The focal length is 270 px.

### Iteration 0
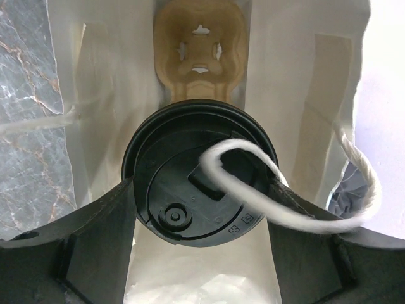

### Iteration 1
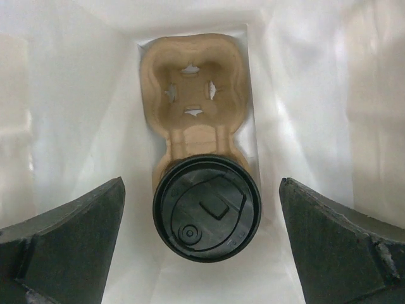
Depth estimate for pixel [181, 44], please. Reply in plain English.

I'd say 20.6 centimetres.

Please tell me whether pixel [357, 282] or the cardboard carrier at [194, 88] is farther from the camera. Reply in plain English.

The cardboard carrier at [194, 88] sits farther back.

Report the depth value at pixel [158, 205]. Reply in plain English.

21.0 centimetres or so.

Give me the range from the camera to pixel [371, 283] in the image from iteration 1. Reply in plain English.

6.8 centimetres, roughly.

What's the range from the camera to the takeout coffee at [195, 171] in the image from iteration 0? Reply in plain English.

13.8 centimetres, roughly.

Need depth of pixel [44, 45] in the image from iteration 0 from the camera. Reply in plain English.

I'd estimate 28.5 centimetres.

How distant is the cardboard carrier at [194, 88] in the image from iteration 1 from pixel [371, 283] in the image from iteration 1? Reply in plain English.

That's roughly 17.8 centimetres.

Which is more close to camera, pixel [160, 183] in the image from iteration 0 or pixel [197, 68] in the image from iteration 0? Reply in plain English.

The closer one is pixel [160, 183] in the image from iteration 0.

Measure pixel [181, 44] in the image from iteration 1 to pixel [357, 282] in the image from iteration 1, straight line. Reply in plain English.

I get 18.6 centimetres.

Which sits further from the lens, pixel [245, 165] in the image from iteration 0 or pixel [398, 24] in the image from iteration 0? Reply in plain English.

Looks like pixel [398, 24] in the image from iteration 0.

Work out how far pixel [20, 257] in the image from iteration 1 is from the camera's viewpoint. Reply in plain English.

6.5 centimetres from the camera.

